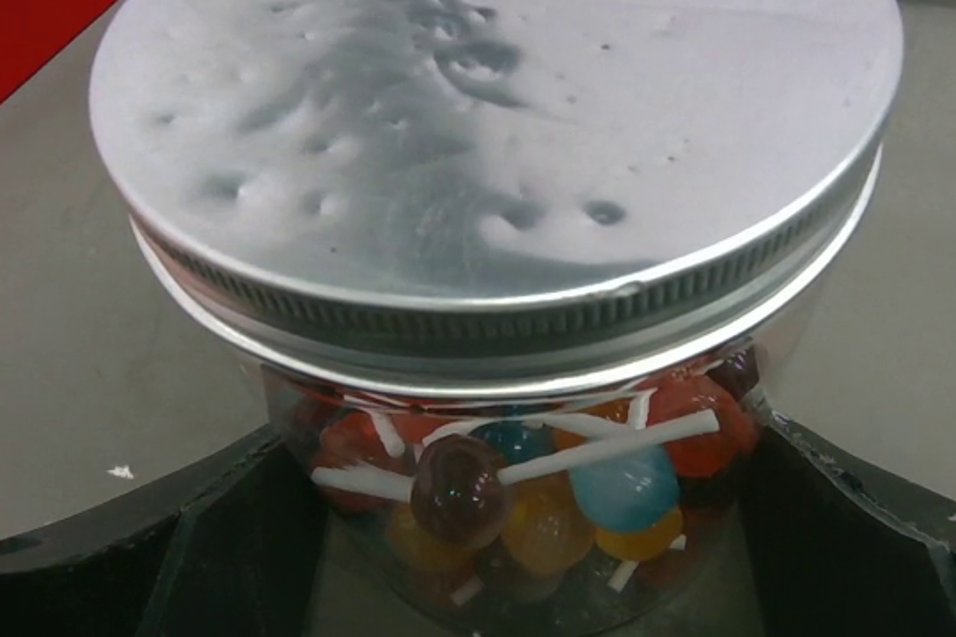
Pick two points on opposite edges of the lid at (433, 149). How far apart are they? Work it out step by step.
Real size ≈ 6.9 cm
Endpoints: (100, 149), (877, 149)
Apparent size = 877 - 100 = 777 px
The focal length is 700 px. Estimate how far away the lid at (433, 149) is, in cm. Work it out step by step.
Depth = focal length · real size / apparent size = 700 · 6.9 / 777 = 6.2 cm
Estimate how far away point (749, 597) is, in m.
0.131
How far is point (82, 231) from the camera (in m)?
0.206
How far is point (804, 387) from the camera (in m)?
0.158
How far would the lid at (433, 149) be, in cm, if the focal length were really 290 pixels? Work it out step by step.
Depth = focal length · real size / apparent size = 290 · 6.9 / 777 = 2.6 cm
